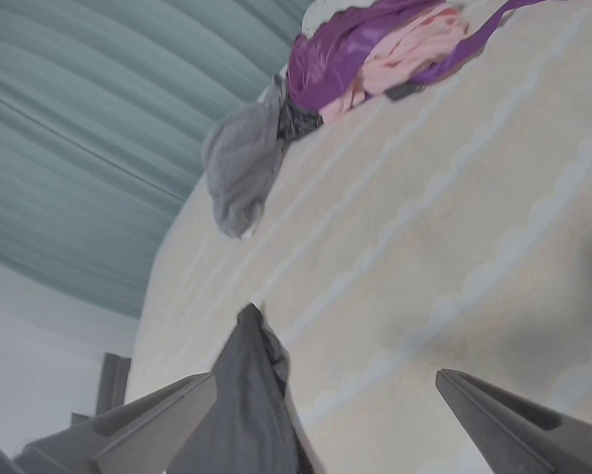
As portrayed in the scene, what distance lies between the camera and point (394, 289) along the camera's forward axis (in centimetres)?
15.9

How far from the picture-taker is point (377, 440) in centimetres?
11.7

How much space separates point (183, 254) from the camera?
77.1 centimetres

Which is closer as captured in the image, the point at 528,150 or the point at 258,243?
the point at 528,150

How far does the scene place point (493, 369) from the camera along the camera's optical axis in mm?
90

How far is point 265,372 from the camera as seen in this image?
21.2 centimetres

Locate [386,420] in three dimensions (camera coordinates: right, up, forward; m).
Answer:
(0.055, -0.114, 0.120)

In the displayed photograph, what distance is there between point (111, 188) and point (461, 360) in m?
1.974

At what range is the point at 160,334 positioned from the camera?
63.1cm

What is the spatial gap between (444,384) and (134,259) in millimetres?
2296

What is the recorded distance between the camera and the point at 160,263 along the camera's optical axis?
46.61 inches

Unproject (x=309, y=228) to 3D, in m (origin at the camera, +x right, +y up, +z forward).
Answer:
(0.015, 0.010, 0.272)

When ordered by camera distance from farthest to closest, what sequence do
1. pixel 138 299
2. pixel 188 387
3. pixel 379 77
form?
pixel 138 299 → pixel 379 77 → pixel 188 387

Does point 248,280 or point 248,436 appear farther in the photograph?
point 248,280

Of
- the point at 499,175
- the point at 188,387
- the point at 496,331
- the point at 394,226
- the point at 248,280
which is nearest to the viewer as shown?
the point at 188,387

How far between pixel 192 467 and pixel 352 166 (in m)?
0.436

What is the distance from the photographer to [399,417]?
0.116 meters

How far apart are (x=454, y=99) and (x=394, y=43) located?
0.376 feet

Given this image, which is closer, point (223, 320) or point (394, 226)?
point (394, 226)

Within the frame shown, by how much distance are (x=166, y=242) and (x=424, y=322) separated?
57.85 inches

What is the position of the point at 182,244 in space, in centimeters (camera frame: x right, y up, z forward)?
(-40.4, -2.3, 83.4)

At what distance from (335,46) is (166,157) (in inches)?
58.60

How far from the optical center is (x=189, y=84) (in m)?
1.215
